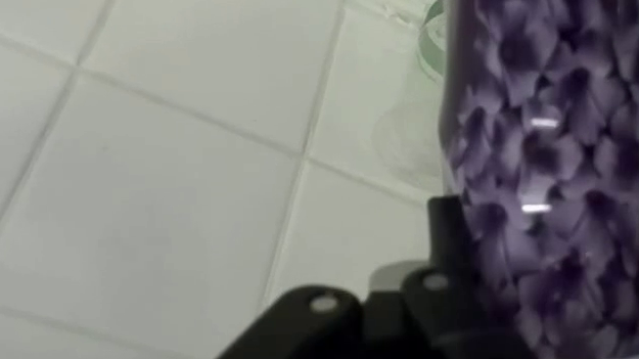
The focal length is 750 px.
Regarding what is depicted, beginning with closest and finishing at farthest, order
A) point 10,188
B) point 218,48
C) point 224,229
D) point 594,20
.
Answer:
1. point 594,20
2. point 10,188
3. point 224,229
4. point 218,48

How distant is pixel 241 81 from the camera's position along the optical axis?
0.377 m

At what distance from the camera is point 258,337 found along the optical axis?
0.113 metres

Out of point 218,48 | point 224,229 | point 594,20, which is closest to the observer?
point 594,20

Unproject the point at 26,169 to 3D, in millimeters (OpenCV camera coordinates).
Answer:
(-119, -5, 327)

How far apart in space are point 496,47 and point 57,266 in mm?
234

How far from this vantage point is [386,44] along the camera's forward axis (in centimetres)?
41.8

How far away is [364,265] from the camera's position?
368mm

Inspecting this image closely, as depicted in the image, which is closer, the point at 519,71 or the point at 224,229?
the point at 519,71

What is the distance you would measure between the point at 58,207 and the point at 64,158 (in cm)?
2.2

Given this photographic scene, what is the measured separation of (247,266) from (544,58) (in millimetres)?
234

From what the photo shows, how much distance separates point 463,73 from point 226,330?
21.8 cm

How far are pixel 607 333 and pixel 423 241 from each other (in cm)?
25.1

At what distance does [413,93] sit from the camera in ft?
1.340

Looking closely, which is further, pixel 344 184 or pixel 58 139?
pixel 344 184

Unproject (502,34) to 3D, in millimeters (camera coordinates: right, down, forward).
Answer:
(34, -27, 135)

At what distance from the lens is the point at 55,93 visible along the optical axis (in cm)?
34.1

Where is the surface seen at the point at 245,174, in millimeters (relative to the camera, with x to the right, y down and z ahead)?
(-34, -3, 362)

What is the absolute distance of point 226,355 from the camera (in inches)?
4.34

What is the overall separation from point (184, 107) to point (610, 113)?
0.257 metres

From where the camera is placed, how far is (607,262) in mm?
135

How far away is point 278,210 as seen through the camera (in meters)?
0.362

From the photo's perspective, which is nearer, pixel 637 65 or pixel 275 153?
pixel 637 65
